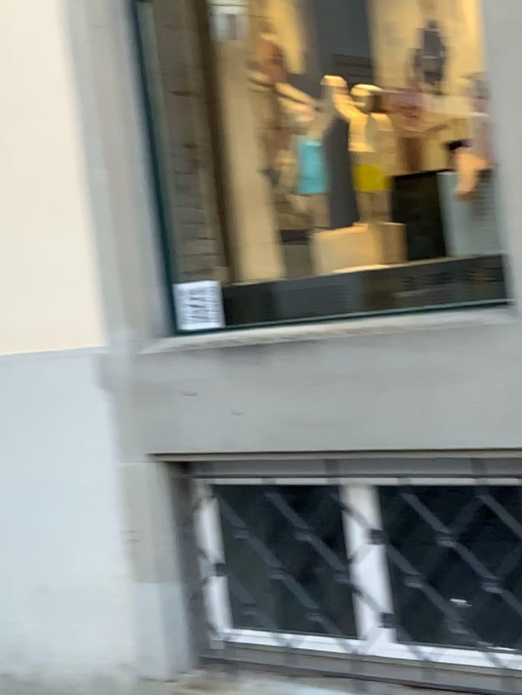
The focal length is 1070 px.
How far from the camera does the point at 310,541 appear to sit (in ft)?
13.5

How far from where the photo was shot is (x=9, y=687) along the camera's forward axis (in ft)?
15.3

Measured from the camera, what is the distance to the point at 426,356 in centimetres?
333

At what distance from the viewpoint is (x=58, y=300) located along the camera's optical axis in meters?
4.29

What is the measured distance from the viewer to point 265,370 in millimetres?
3716

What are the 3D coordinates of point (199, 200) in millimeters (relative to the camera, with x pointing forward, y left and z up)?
(4545, 259, 626)

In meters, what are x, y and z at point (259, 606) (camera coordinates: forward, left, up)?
(4.07, 0.00, -0.96)

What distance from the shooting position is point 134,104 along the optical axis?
13.0 feet

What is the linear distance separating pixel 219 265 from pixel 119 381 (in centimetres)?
73

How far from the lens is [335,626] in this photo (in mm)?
3814

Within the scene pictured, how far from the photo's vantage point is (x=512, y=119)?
3.11 m

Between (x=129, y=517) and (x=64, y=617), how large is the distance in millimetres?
608

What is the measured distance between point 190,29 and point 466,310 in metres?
1.71

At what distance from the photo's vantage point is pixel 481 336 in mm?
3210

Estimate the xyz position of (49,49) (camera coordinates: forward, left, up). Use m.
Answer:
(4.19, 0.83, 1.17)

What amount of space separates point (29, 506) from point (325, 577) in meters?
1.35
